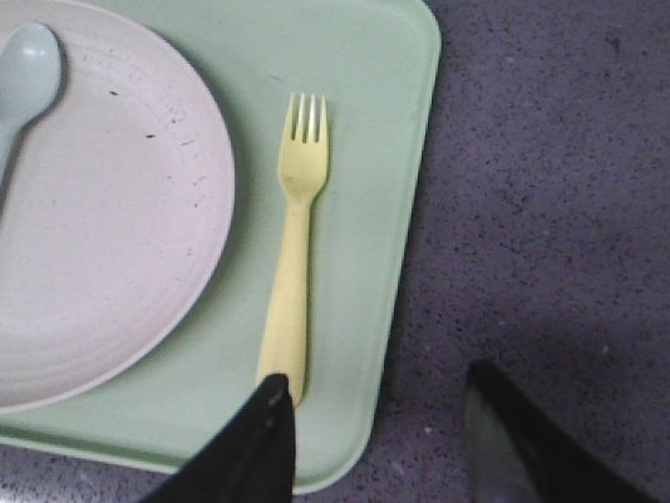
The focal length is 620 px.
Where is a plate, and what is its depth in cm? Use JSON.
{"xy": [117, 212], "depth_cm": 30.4}
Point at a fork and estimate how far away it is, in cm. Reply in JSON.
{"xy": [304, 146], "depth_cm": 31.8}
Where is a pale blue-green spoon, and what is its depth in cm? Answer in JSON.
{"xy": [28, 72], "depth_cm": 30.8}
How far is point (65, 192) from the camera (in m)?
0.303
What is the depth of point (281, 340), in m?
0.291
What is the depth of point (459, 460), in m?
0.290
